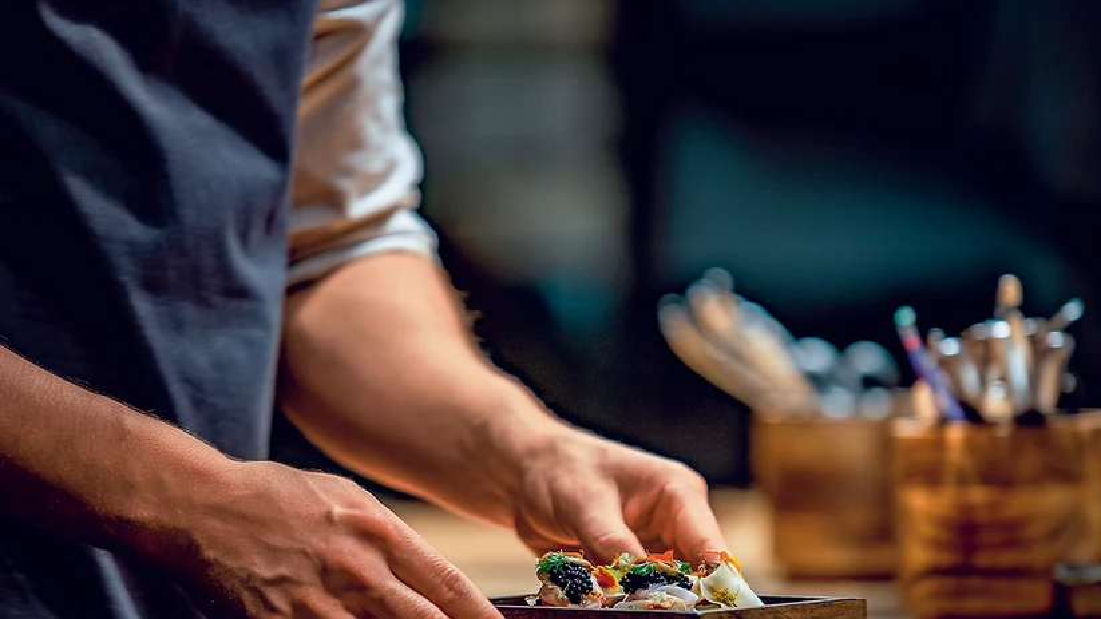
the plated food at 644,582 major axis length (cm)	12
spatial distance the wooden utensil holder at 999,515 to the plated food at 644,582 (cm)	48
distance from camera to the wooden utensil holder at 999,515 (cm)	157
